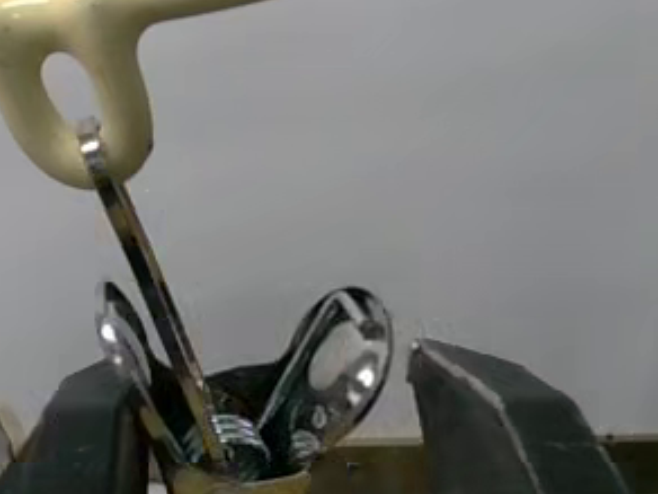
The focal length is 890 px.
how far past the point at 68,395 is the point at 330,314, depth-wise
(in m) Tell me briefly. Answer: Looks like 0.027 m.
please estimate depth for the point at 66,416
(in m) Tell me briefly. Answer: The point at 66,416 sits about 0.080 m away.
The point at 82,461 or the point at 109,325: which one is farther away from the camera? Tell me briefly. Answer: It would be the point at 109,325.
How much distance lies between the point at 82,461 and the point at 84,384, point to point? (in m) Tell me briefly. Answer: About 0.015 m.
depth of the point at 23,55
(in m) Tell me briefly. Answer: Depth: 0.102 m.
